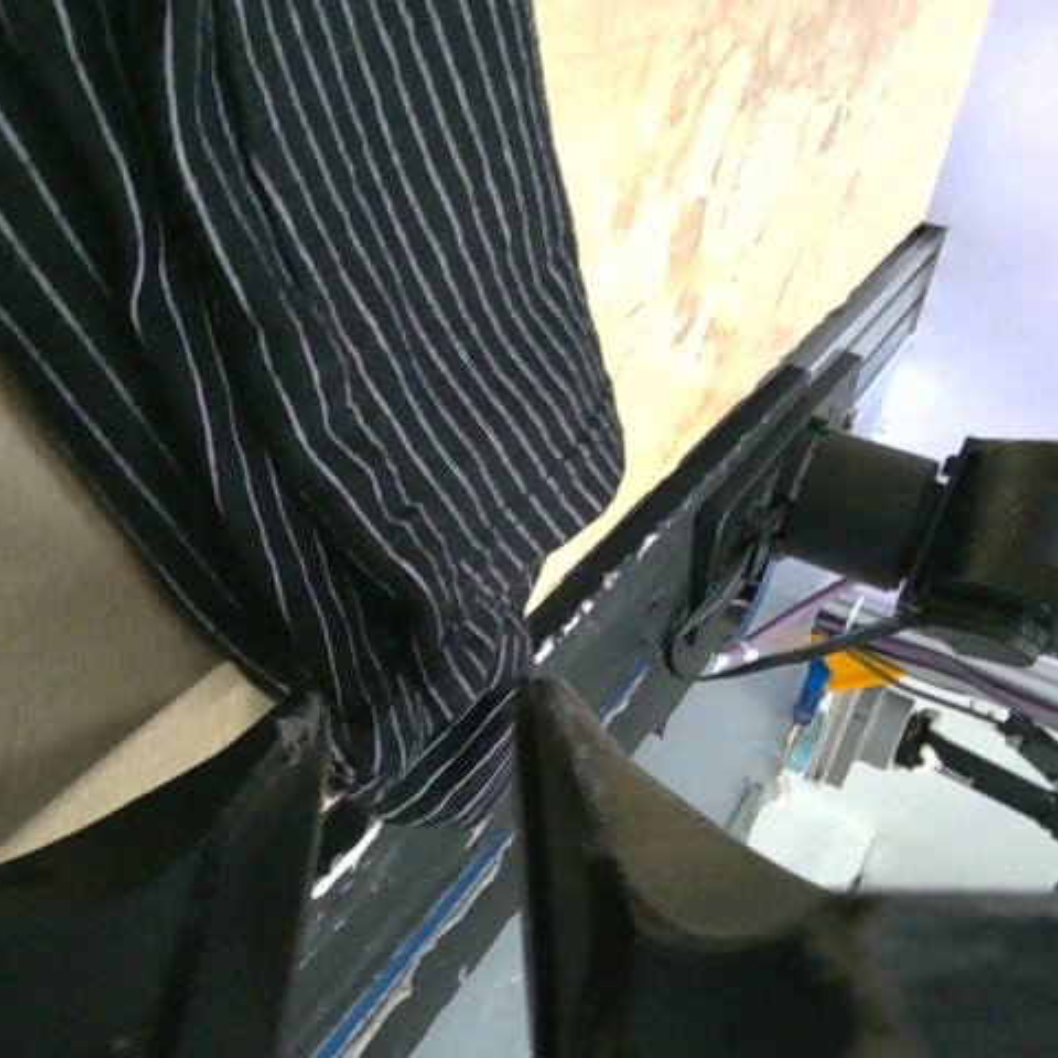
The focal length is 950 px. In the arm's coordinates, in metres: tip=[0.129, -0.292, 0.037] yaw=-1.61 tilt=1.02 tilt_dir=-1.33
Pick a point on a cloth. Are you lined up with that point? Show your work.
Cloth: at (225, 197)
Spot straight below the gripper: (364, 663)
Error right in the image ~ -0.010 m
Error up in the image ~ 0.075 m
Image right, in the arm's axes = (cos(yaw), sin(yaw)) = (cos(-1.61), sin(-1.61)) = (-0.039, -0.999)
Image up, in the arm's axes = (-sin(yaw), cos(yaw)) = (0.999, -0.039)
Move = error right * image right + error up * image up = -0.010 * (-0.039, -0.999) + 0.075 * (0.999, -0.039) = (0.075, 0.007) m
Goal = tip + move = (0.129, -0.292) + (0.075, 0.007) = (0.204, -0.285) m
Length of the move = sqrt(0.075**2 + 0.007**2) = 0.075 m
Lined up (within 0.02 m)? 0.075 >= 0.02, so no
